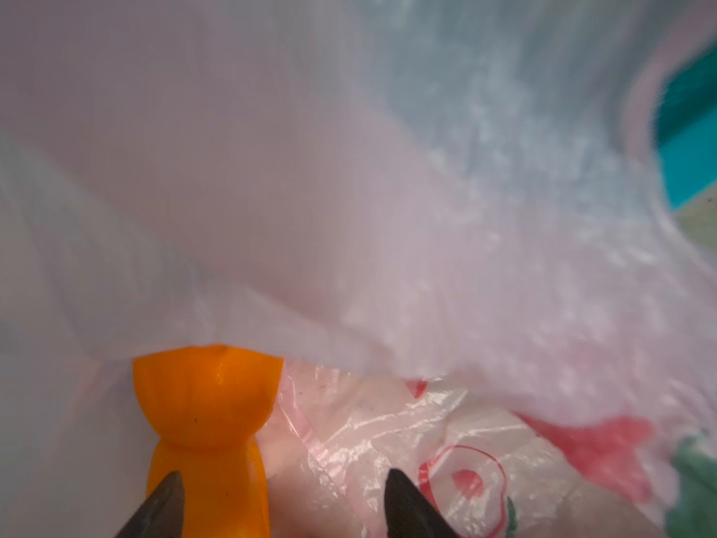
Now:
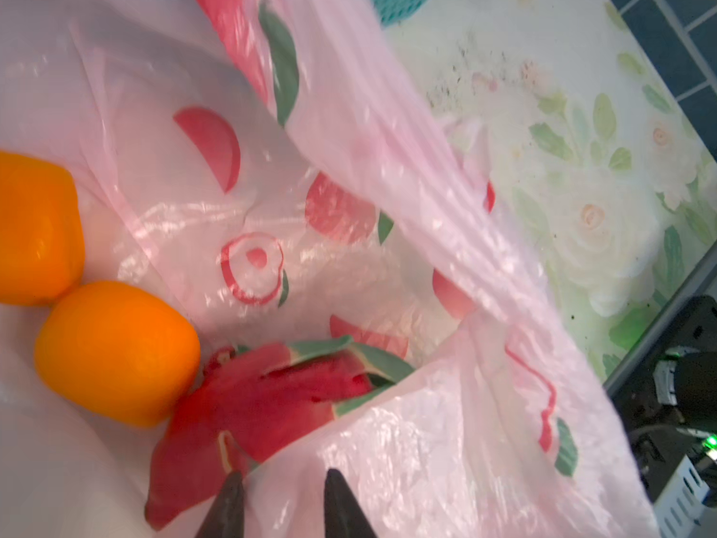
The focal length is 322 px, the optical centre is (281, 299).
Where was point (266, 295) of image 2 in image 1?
[487, 536]
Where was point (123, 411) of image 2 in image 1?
out of view
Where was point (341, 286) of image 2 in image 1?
[603, 524]
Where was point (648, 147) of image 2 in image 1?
out of view
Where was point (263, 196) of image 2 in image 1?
[466, 394]
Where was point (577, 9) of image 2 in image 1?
out of view
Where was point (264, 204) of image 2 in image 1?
[469, 406]
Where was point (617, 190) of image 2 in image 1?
out of view
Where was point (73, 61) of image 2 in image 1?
[245, 264]
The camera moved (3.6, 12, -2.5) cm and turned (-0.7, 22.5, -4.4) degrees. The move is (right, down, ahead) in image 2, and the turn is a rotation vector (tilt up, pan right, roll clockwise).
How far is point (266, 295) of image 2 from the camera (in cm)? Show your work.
Same point in image 1: (487, 536)
Lens distortion: small, but non-square pixels can throw off triangulation
Depth by eye ≈ 22.1 cm
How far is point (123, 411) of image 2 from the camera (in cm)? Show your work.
Same point in image 1: out of view, so can't triangulate
Depth by eye ≈ 14.5 cm
